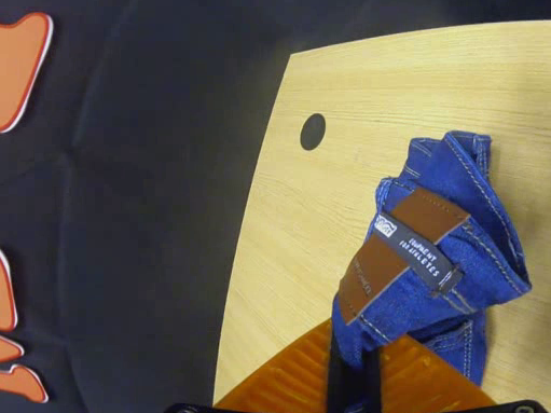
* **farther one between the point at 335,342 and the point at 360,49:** the point at 360,49
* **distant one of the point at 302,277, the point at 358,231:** the point at 302,277
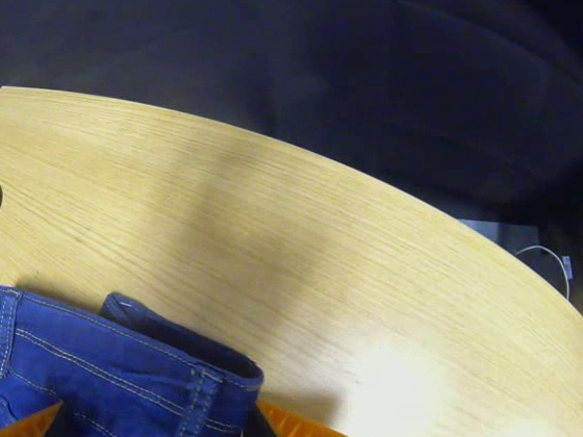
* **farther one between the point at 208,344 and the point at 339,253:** the point at 339,253
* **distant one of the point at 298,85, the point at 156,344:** the point at 298,85
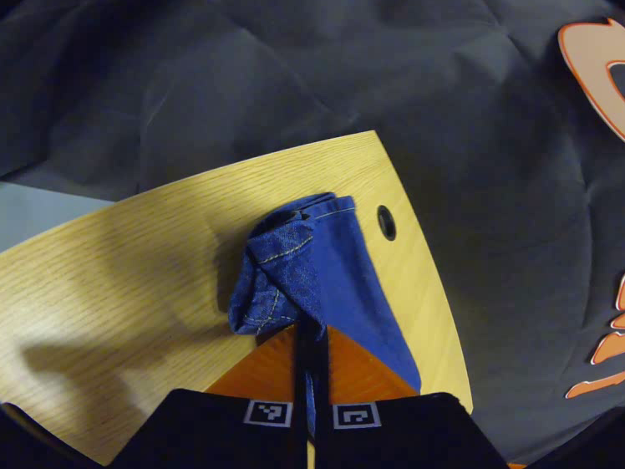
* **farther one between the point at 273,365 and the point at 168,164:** the point at 168,164
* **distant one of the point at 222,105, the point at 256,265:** the point at 222,105
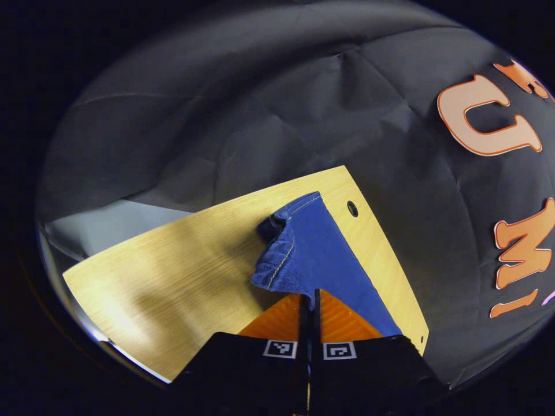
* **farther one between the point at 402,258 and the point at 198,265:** the point at 402,258
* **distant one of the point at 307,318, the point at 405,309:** the point at 405,309
